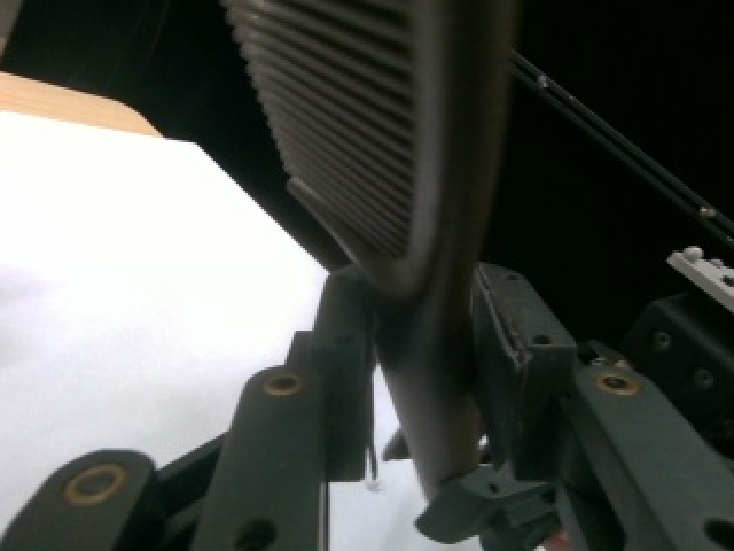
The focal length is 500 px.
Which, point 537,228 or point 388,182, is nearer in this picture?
point 388,182

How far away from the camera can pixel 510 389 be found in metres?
0.075

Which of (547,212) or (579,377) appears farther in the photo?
(547,212)

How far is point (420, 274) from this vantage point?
0.261 ft

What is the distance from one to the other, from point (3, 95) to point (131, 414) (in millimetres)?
340

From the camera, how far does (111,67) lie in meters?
1.232

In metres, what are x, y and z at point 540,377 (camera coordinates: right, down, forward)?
(0.025, 0.015, 0.071)

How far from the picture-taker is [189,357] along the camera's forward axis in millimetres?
285

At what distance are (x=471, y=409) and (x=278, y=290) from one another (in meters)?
0.324

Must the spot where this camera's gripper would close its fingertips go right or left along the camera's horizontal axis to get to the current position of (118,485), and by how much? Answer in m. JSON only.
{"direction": "left", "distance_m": 0.039}

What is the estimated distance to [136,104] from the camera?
1334 mm

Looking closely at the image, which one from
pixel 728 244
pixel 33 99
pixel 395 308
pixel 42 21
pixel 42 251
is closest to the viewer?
pixel 395 308

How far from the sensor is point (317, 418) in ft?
0.207

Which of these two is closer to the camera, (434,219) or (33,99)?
(434,219)

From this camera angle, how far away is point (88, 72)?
1.211m

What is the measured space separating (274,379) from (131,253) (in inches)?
11.43

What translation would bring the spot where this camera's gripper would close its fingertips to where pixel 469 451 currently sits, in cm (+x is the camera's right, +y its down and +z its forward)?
(1.3, 3.4, 0.4)

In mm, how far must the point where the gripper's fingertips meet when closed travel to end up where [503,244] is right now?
951

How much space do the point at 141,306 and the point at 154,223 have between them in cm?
9.7

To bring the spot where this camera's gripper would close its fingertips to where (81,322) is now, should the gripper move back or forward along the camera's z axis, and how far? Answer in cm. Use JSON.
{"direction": "forward", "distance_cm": 14.2}

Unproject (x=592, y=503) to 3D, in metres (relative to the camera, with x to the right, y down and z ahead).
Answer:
(0.030, 0.030, 0.064)

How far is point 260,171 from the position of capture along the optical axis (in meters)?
1.249

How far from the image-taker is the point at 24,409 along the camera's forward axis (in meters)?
0.202

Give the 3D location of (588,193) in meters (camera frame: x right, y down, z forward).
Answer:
(0.428, -0.158, 0.953)

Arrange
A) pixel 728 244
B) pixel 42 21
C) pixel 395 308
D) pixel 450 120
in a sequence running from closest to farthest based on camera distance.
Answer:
pixel 450 120
pixel 395 308
pixel 728 244
pixel 42 21

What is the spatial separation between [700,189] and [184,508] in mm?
1039

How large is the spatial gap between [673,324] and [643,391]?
142 mm
